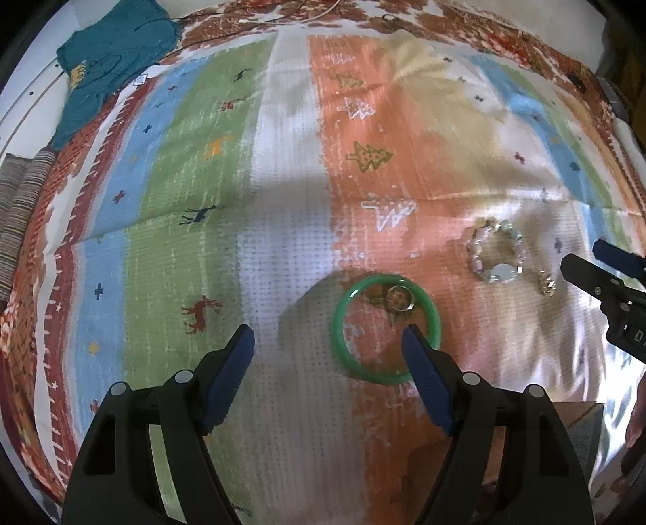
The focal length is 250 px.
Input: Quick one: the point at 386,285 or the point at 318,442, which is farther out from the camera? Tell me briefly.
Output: The more distant is the point at 386,285.
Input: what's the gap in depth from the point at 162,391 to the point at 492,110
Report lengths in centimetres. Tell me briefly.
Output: 17.3 centimeters farther.
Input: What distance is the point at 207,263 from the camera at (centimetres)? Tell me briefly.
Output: The point at 207,263 sits about 16.3 centimeters away.
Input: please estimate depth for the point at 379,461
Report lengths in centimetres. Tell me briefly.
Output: I'd say 12.3 centimeters.
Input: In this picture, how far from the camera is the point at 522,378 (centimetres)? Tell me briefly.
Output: Maybe 13.9 centimeters.
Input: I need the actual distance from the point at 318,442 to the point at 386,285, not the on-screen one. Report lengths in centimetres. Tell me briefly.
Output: I'd say 11.5 centimeters.
